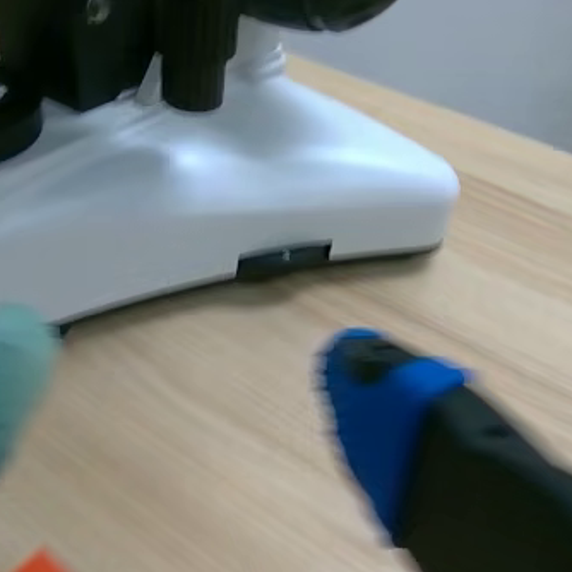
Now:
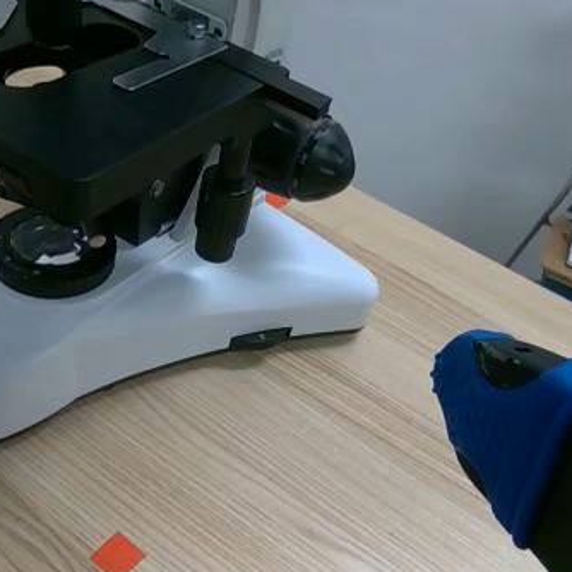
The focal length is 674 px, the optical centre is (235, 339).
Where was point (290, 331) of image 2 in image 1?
[329, 249]
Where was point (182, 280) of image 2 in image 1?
[153, 160]
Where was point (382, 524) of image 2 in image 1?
hidden
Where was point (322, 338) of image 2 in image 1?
[381, 263]
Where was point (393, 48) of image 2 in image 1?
[454, 7]
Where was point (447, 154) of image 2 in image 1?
[525, 123]
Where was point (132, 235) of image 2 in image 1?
[69, 92]
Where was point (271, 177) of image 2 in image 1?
out of view
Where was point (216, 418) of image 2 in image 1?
[219, 374]
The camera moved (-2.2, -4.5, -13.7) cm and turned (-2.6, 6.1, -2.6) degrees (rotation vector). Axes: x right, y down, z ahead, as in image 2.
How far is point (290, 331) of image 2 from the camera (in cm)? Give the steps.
In image 1: (329, 249)
Lens distortion: small
Corrected for the turn = (329, 249) rotated by (2.6, -6.1, 2.6) degrees = (262, 221)
Disparity in y = 221 - 331 = -110 px
Pixels from centre = 221 - 339 = -118 px
Depth = (focal length * move down - pixels from centre * move ahead) / disparity = (674 * (-4.5) - (-118) * (-13.7)) / (-110) = (-3033 - 1616.6) / (-110) = -4649.6 / (-110) = 42.3 cm
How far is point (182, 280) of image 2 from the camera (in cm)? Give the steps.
In image 1: (153, 160)
Lens distortion: small
Corrected for the turn = (153, 160) rotated by (2.6, -6.1, 2.6) degrees = (87, 118)
Disparity in y = 118 - 280 = -162 px
Pixels from centre = 118 - 339 = -221 px
Depth = (focal length * move down - pixels from centre * move ahead) / disparity = (674 * (-4.5) - (-221) * (-13.7)) / (-162) = (-3033 - 3027.7) / (-162) = -6060.7 / (-162) = 37.4 cm
